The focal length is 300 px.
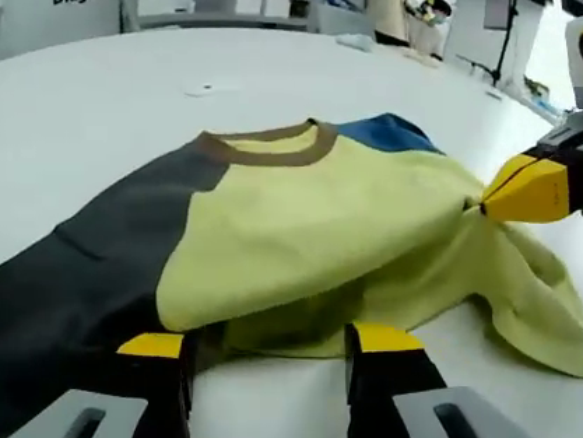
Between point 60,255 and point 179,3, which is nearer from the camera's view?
point 60,255

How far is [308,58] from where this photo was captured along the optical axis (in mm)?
599

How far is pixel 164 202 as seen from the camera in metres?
0.172

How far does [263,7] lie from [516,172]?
8.054 feet

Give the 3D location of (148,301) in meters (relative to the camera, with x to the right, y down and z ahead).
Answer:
(-0.055, 0.033, 0.104)

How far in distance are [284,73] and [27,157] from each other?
410 millimetres

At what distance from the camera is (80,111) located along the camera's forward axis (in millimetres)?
257

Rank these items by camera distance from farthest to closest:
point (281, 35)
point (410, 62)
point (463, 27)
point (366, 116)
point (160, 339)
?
point (463, 27) → point (410, 62) → point (281, 35) → point (366, 116) → point (160, 339)

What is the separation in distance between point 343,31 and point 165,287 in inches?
57.48

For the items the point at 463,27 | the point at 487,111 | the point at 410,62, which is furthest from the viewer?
the point at 463,27

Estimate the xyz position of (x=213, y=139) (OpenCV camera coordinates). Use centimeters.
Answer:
(-6.5, -6.6, 23.5)

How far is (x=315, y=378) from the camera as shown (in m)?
0.120

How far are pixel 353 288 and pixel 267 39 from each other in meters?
0.793

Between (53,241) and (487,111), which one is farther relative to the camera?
(487,111)

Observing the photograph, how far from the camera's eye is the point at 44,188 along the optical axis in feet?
0.537

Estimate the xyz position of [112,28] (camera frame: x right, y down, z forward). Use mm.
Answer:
(-1386, -1480, 1657)

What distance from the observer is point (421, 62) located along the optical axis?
1.079 meters

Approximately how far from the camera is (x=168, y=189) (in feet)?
0.601

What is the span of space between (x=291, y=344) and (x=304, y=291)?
38mm

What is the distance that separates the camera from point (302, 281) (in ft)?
0.348

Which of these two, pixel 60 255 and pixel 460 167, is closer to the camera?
pixel 60 255

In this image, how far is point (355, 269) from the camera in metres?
0.110

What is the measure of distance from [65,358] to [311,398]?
10.6 centimetres
